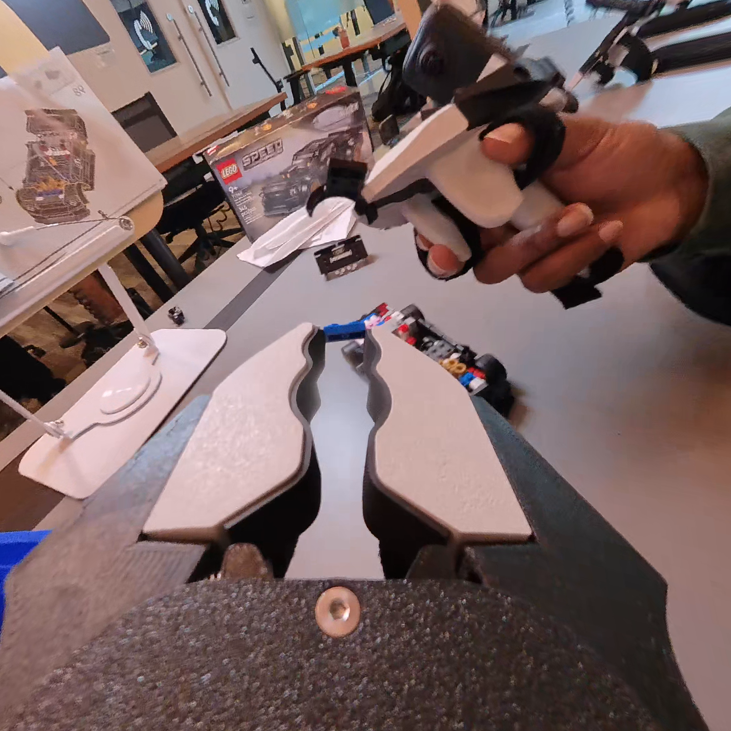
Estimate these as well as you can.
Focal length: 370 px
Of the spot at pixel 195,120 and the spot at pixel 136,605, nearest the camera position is the spot at pixel 136,605.
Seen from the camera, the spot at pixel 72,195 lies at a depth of 31.1 centimetres.
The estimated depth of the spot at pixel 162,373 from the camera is 42.3 centimetres.
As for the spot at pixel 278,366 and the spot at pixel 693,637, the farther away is the spot at pixel 693,637.
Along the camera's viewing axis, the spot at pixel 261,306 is 47.0 centimetres out.
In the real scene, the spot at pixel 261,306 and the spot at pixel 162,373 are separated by 14.4 centimetres, point to point.
